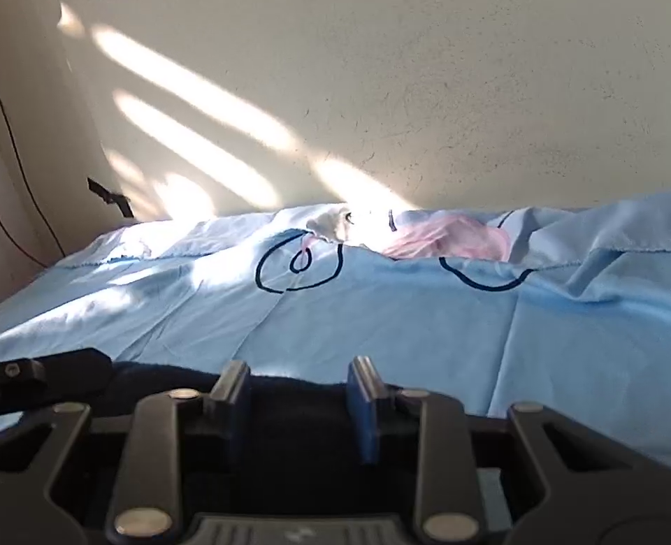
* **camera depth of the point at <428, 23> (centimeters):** 39
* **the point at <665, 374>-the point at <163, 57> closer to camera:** point at <665, 374>
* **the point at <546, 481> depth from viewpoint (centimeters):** 7
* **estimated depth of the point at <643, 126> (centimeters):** 36
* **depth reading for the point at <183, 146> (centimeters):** 56
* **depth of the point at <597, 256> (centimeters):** 28
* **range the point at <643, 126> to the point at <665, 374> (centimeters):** 26
